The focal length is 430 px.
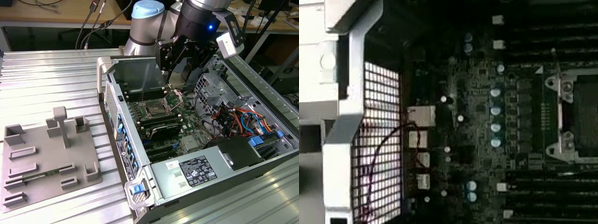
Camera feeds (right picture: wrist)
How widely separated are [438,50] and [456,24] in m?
0.03

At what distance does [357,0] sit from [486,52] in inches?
5.67

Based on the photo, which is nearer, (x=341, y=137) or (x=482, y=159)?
(x=341, y=137)

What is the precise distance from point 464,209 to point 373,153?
116 mm

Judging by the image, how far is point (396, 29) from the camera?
0.920 feet

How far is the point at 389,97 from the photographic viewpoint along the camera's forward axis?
310 millimetres

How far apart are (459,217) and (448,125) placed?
75 mm

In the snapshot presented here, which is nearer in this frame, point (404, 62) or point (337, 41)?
point (337, 41)

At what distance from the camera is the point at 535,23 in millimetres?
339

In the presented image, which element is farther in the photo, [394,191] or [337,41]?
[394,191]

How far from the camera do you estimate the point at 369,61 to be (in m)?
0.28

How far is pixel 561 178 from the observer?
0.33 m

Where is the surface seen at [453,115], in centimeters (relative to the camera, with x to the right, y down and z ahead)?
(0.4, 0.3, 35.6)

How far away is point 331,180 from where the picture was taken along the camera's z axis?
22.3 cm

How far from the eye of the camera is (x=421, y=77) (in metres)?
0.36

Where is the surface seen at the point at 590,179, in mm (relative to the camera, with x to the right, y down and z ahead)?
(108, 51, 326)

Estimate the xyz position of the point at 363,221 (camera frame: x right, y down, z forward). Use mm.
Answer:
(-47, 61, 240)

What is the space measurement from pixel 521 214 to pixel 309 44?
0.825 ft

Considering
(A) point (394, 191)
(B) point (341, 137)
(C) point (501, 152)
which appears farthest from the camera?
(C) point (501, 152)

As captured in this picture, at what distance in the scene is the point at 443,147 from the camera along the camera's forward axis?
0.35m

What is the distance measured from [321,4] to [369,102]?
7.21 inches

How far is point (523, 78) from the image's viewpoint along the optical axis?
34.3 centimetres

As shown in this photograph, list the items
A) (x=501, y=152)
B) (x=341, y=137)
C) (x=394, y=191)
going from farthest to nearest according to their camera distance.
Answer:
(x=501, y=152) → (x=394, y=191) → (x=341, y=137)
